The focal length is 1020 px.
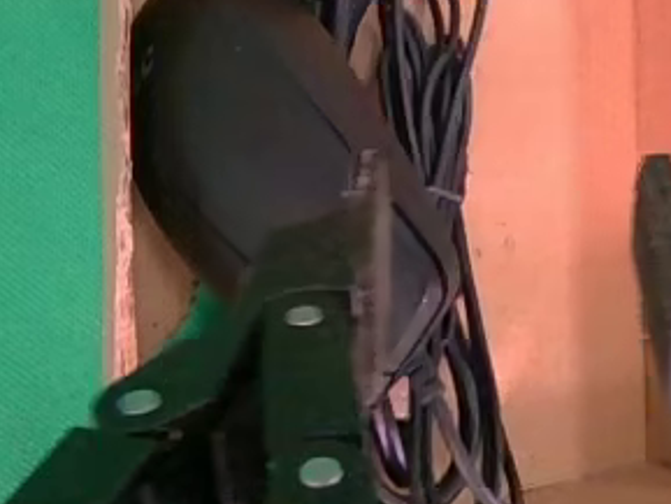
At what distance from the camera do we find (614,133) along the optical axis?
12.71 inches

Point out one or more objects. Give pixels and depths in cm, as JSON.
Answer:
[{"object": "mouse", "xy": [244, 119], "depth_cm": 22.4}, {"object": "box", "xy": [570, 15], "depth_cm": 31.5}]

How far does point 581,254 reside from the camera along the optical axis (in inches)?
12.48

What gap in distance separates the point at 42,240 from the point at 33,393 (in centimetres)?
3.5

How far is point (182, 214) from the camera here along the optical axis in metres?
0.225

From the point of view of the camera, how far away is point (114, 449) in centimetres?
10.0

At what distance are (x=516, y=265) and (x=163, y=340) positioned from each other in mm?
111

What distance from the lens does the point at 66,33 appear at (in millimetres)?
246

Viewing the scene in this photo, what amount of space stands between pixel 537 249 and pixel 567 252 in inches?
0.46

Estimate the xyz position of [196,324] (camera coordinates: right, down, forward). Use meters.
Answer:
(-0.033, 0.017, 0.257)

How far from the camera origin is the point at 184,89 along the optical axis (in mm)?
222

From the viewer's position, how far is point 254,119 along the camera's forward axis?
0.737 feet

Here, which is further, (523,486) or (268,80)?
(523,486)

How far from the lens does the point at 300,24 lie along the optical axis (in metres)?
0.236

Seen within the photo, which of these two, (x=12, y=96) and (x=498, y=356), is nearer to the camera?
(x=12, y=96)

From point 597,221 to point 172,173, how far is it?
154mm

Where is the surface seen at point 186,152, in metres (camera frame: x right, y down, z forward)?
(-0.031, -0.022, 0.221)
